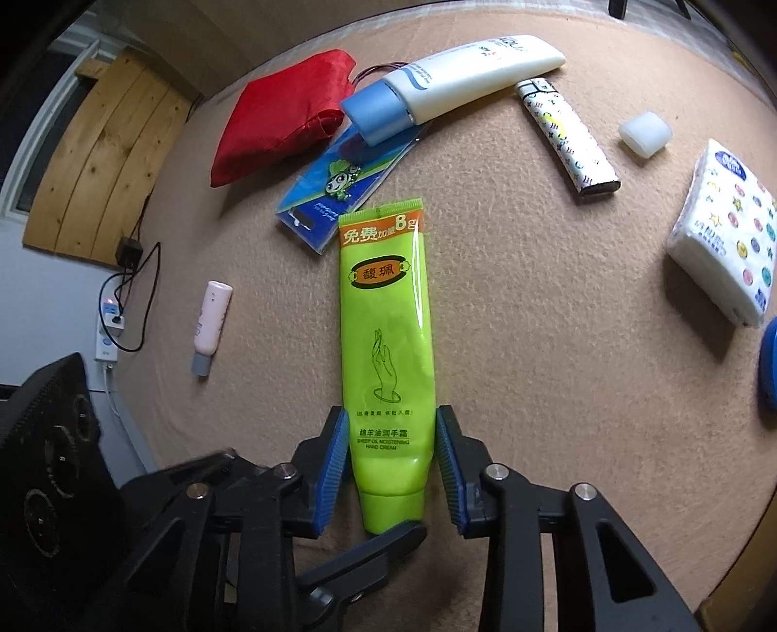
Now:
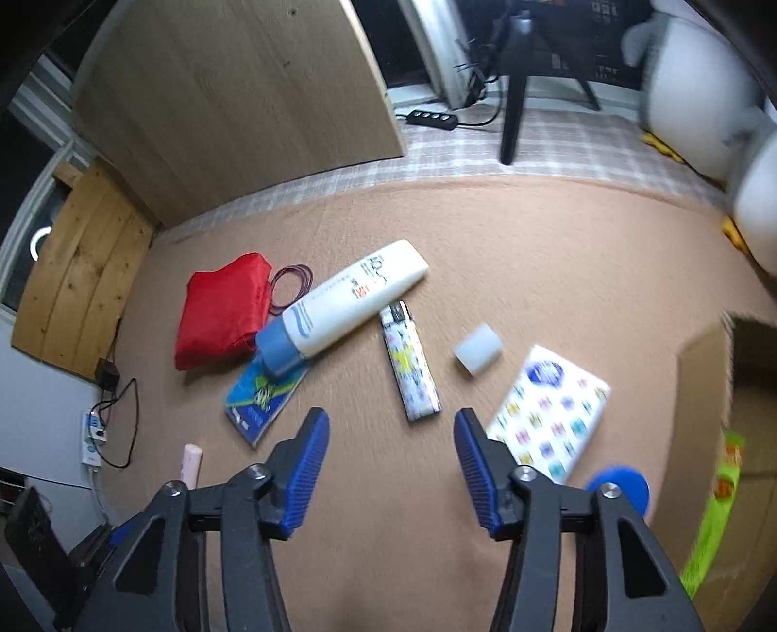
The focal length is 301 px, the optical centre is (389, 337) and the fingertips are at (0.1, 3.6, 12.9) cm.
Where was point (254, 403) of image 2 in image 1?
[326, 193]
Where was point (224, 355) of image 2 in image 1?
[283, 150]
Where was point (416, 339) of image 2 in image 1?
[570, 110]
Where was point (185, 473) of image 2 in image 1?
[204, 321]
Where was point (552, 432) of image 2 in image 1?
[755, 226]
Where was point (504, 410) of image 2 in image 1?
[705, 185]
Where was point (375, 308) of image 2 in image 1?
[510, 79]
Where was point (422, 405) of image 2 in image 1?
[596, 173]
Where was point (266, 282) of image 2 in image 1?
[349, 75]
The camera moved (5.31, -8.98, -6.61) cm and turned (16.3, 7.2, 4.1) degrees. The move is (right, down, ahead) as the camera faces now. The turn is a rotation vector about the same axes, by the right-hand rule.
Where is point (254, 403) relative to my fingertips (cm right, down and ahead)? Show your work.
Match in image 1: (326, 193)
Lens distortion: too large to triangulate
Depth ≈ 23.5 cm
Right of the camera ≈ -11.6 cm
Down from the camera ≈ 5.6 cm
Offset = (right, down, depth) - fingertips = (-11.6, 5.6, 23.5) - (0.1, 3.6, 12.9) = (-11.7, 2.0, 10.6) cm
Would closing now pinch that exact spot? no
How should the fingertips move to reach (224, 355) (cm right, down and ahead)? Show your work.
Match in image 1: (283, 150)
Lens distortion: too large to triangulate
Depth ≈ 25.0 cm
Right of the camera ≈ -15.5 cm
Down from the camera ≈ 1.7 cm
Offset = (right, down, depth) - fingertips = (-15.5, 1.7, 25.0) - (0.1, 3.6, 12.9) = (-15.6, -1.9, 12.1) cm
Would closing now pinch that exact spot? no
